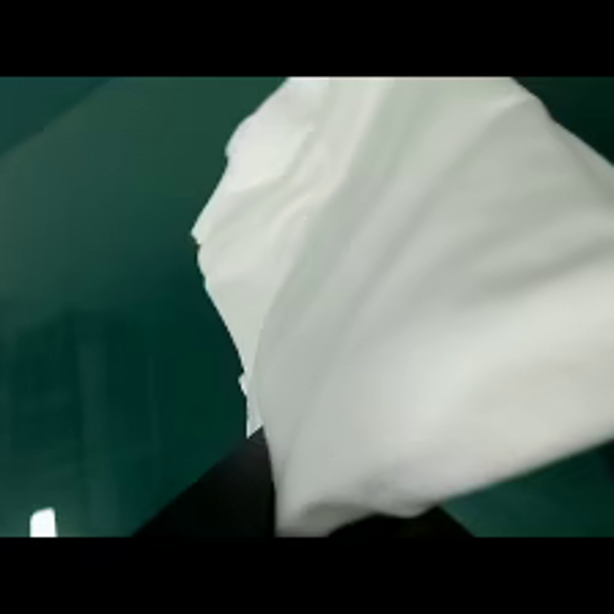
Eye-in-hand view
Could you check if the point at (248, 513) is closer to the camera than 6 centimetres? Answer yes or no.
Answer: No
